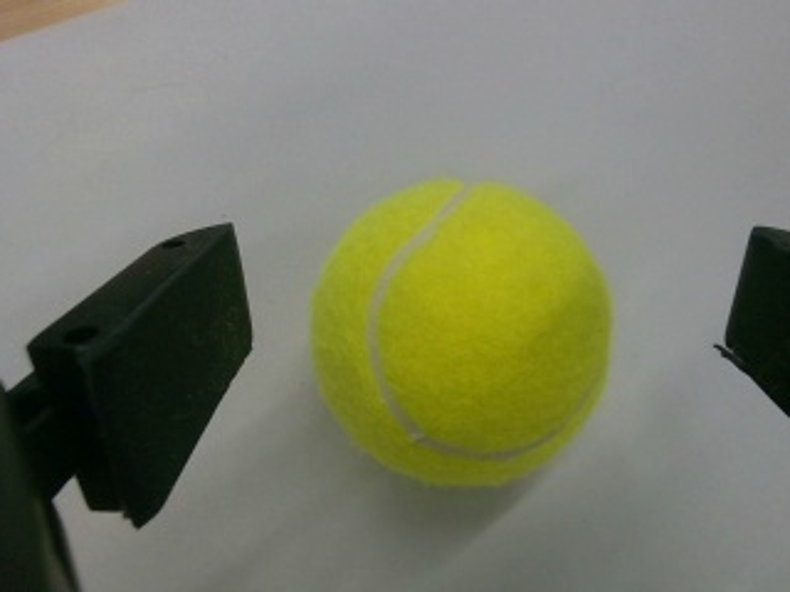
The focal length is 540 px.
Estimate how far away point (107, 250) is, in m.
0.146
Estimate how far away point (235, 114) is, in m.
0.169
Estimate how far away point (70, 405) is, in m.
0.060
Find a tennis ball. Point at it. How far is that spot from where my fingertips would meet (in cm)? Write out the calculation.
Where the fingertips would meet: pixel (477, 272), depth ≈ 10.8 cm
Tennis ball: pixel (462, 302), depth ≈ 9.2 cm
Forward = object depth − fingertip depth = 9.2 − 10.8 = -1.6 cm
Right of the fingertips ≈ -0.3 cm
Down from the fingertips ≈ 0.6 cm
Total distance = √(forward² + right² + down²) = √((-1.6)² + (-0.3)² + 0.6²) = 1.7 cm
